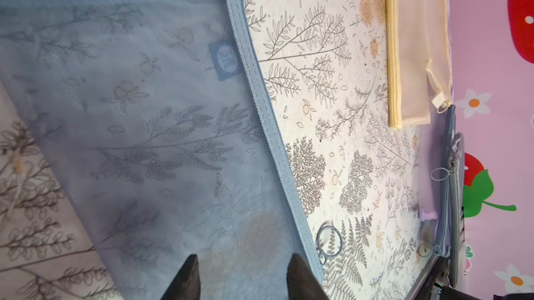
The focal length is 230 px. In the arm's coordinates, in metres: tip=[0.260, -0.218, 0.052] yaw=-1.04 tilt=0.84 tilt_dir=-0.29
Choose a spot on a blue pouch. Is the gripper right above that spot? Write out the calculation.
Blue pouch: pixel (124, 101)
Going straight down, the gripper lands at: (200, 233)
Gap right in the image: about -0.040 m
Gap up in the image: about 0.064 m
Image right, in the arm's axes = (cos(yaw), sin(yaw)) = (cos(-1.04), sin(-1.04)) = (0.506, -0.862)
Image up, in the arm's axes = (-sin(yaw), cos(yaw)) = (0.862, 0.506)
Move = gap right * image right + gap up * image up = -0.040 * (0.506, -0.862) + 0.064 * (0.862, 0.506) = (0.035, 0.067) m
New position = tip + move = (0.260, -0.218) + (0.035, 0.067) = (0.295, -0.151) m
Length of the move = sqrt(0.035^2 + 0.067^2) = 0.076 m
Lined up (within 0.02 m)? 0.076 >= 0.02, so no
